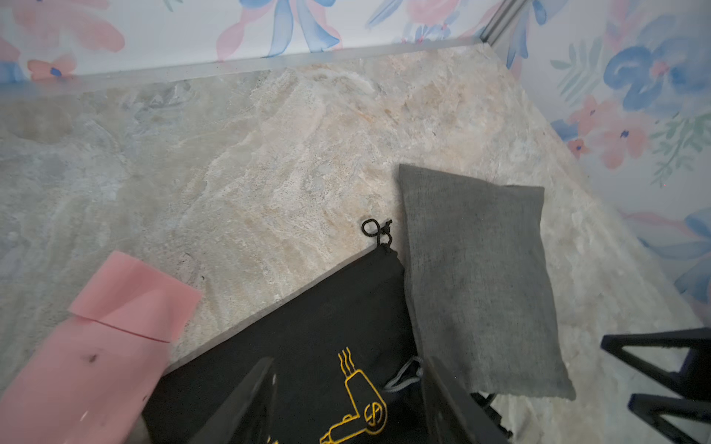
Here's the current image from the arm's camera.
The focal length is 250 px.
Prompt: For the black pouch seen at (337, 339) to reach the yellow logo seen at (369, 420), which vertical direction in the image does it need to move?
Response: Down

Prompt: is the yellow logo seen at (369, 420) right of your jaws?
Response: Yes

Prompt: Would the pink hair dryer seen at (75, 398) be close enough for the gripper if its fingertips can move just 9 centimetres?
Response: No

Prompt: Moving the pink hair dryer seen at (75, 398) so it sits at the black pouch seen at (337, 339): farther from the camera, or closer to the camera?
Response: Farther

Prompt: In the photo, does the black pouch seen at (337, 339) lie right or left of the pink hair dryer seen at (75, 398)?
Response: Right

